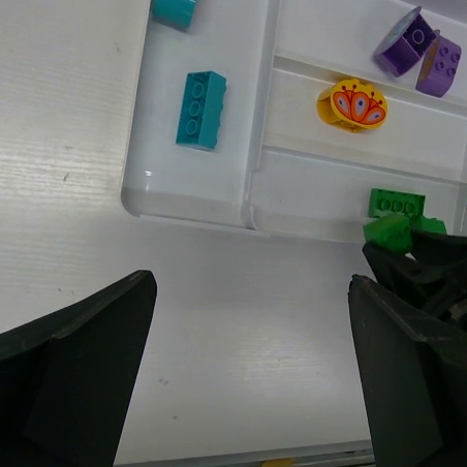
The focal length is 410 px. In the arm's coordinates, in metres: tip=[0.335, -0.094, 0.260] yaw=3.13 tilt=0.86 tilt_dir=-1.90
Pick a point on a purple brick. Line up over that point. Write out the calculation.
Purple brick: at (444, 54)
Spot straight below the gripper: (171, 235)
Offset right in the image ≈ 0.280 m
Offset up in the image ≈ 0.188 m
Image right, in the arm's axes = (cos(yaw), sin(yaw)) = (cos(3.13), sin(3.13)) = (-1.000, 0.012)
Image up, in the arm's axes = (-sin(yaw), cos(yaw)) = (-0.012, -1.000)
Move = offset right × image right + offset up × image up = 0.280 × (-1.000, 0.012) + 0.188 × (-0.012, -1.000) = (-0.282, -0.185) m
Goal = tip + move = (0.335, -0.094) + (-0.282, -0.185) = (0.053, -0.279) m
Length of the move = √((-0.282)² + (-0.185)²) = 0.337 m
Lined up before moving (within 0.02 m)? 0.337 ≥ 0.02, so no
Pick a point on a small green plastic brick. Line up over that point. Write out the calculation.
Small green plastic brick: at (386, 201)
Spot straight below the gripper: (171, 235)
Offset right in the image ≈ 0.227 m
Offset up in the image ≈ 0.033 m
Image right, in the arm's axes = (cos(yaw), sin(yaw)) = (cos(3.13), sin(3.13)) = (-1.000, 0.012)
Image up, in the arm's axes = (-sin(yaw), cos(yaw)) = (-0.012, -1.000)
Move = offset right × image right + offset up × image up = 0.227 × (-1.000, 0.012) + 0.033 × (-0.012, -1.000) = (-0.227, -0.030) m
Goal = tip + move = (0.335, -0.094) + (-0.227, -0.030) = (0.108, -0.124) m
Length of the move = √((-0.227)² + (-0.030)²) = 0.229 m
Lined up before moving (within 0.02 m)? 0.229 ≥ 0.02, so no
